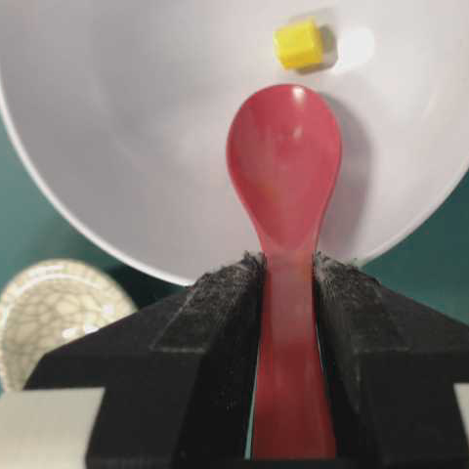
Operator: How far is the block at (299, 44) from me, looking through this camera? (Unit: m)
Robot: 0.222 meters
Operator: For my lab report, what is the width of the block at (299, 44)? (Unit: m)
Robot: 0.017 meters
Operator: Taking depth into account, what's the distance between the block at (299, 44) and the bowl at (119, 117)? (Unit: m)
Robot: 0.067 meters
